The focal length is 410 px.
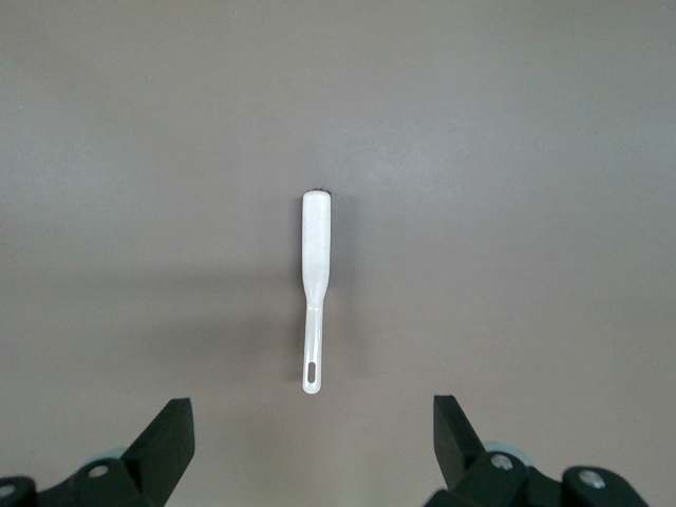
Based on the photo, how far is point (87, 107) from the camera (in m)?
0.586

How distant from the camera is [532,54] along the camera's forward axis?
1.909 ft

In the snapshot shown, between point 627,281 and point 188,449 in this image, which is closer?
point 188,449

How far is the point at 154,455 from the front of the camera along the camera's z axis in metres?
0.119

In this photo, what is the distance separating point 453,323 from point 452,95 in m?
0.339

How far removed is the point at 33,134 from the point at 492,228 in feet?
2.261

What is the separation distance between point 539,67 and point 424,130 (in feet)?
0.617

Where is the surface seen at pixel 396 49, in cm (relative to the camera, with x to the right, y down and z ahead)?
(8.0, -29.4, 57.9)

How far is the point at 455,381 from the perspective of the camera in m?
0.641

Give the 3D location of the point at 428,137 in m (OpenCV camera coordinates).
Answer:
(0.128, -0.171, 0.595)

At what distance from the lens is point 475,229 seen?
612 millimetres

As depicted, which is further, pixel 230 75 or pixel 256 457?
pixel 256 457

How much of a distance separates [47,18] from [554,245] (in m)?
0.803

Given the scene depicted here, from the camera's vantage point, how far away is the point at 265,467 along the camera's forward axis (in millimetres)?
657

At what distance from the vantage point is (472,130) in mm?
594

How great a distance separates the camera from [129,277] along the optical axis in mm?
617

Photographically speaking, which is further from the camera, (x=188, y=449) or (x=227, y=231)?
(x=227, y=231)
